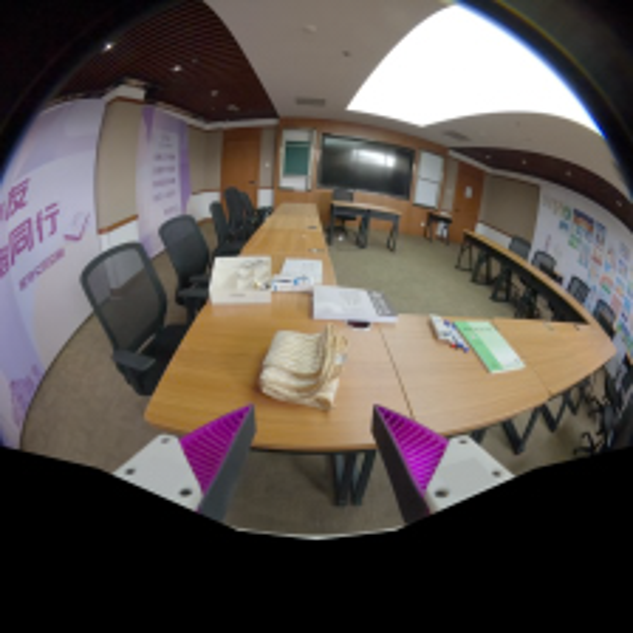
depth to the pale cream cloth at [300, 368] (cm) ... 51.9
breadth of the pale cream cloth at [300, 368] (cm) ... 16.0
